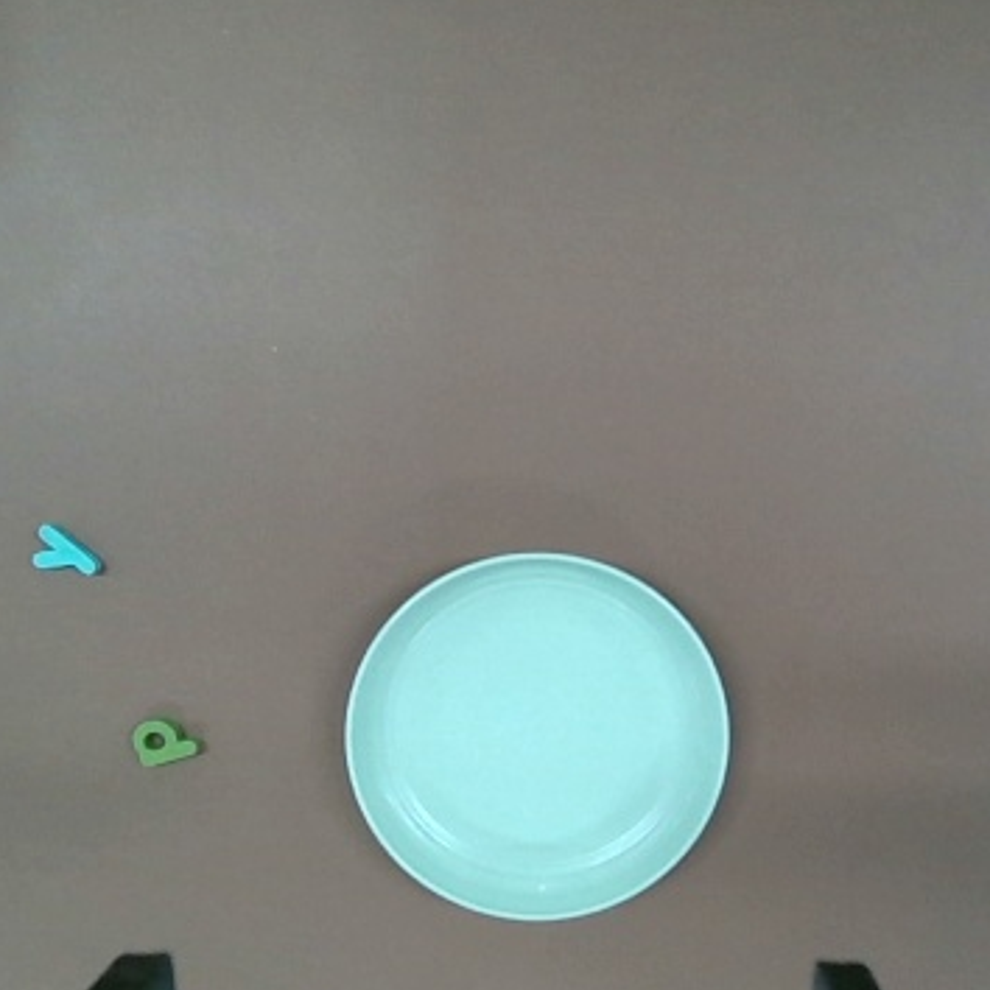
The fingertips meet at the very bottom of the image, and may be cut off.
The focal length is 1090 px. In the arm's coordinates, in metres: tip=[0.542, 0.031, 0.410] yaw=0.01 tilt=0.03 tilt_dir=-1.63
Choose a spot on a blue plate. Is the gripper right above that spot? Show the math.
Blue plate: pixel (541, 714)
Going straight down, the gripper lands at: (547, 595)
Offset right in the picture ≈ -0.005 m
Offset up in the picture ≈ -0.065 m
Picture right, in the arm's axes = (cos(yaw), sin(yaw)) = (cos(0.01), sin(0.01)) = (1.000, 0.010)
Picture up, in the arm's axes = (-sin(yaw), cos(yaw)) = (-0.010, 1.000)
Move = offset right * picture right + offset up * picture up = -0.005 * (1.000, 0.010) + (-0.065) * (-0.010, 1.000) = (-0.004, -0.065) m
Goal = tip + move = (0.542, 0.031) + (-0.004, -0.065) = (0.538, -0.034) m
Distance to move = sqrt((-0.004)^2 + (-0.065)^2) = 0.065 m
Lined up (within 0.02 m)? 0.065 >= 0.02, so no
